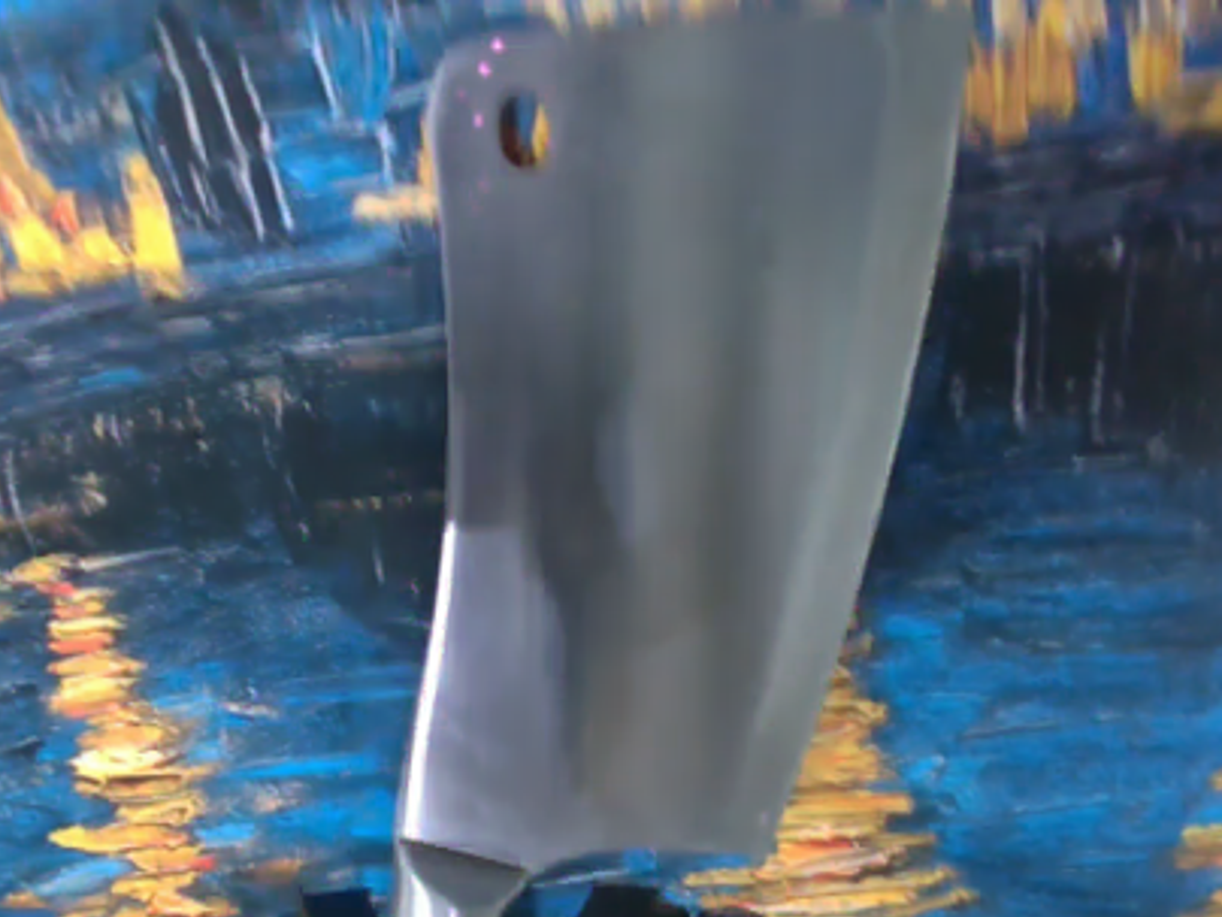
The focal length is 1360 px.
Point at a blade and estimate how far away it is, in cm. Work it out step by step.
Pixel: (688, 270)
Edge pixels: (449, 472), (881, 490)
Size in the image = √((881 − 449)² + (490 − 472)²) = 432 px
Actual size ≈ 8.1 cm
Distance = focal length × actual size / size in the image = 1360 × 8.1 / 432 = 25.5 cm
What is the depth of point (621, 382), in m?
0.24
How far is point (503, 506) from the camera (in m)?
0.25
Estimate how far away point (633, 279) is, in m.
0.23
